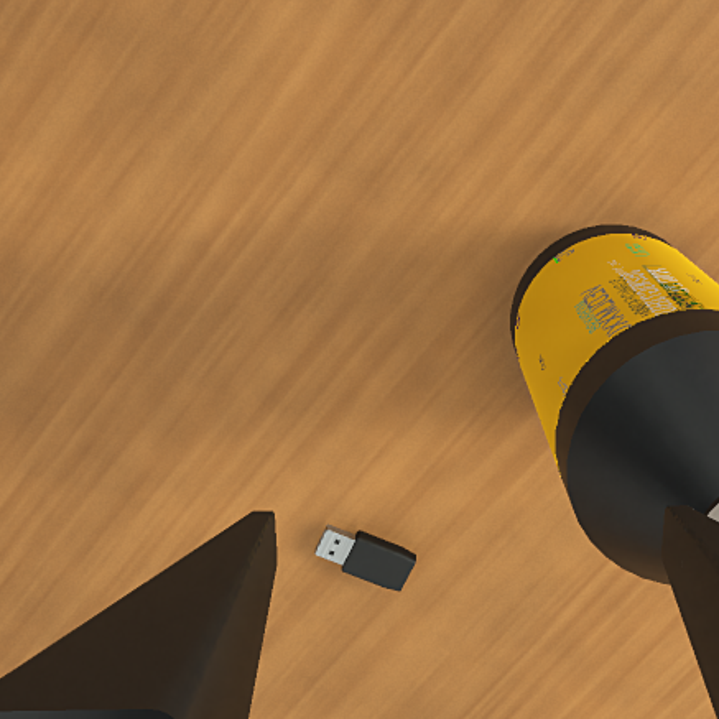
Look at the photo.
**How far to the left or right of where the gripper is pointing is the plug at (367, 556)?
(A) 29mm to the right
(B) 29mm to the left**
B

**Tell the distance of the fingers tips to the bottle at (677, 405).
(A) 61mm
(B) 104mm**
A

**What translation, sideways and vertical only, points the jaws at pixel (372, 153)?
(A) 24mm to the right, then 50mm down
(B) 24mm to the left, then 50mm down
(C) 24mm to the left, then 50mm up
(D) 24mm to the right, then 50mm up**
C

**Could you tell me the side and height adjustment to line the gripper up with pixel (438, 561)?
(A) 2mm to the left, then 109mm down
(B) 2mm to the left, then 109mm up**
A

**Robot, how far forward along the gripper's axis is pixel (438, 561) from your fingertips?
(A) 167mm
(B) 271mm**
A

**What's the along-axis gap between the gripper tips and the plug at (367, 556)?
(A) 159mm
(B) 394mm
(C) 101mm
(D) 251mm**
A

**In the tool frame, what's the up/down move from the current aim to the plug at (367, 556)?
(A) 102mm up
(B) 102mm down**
B

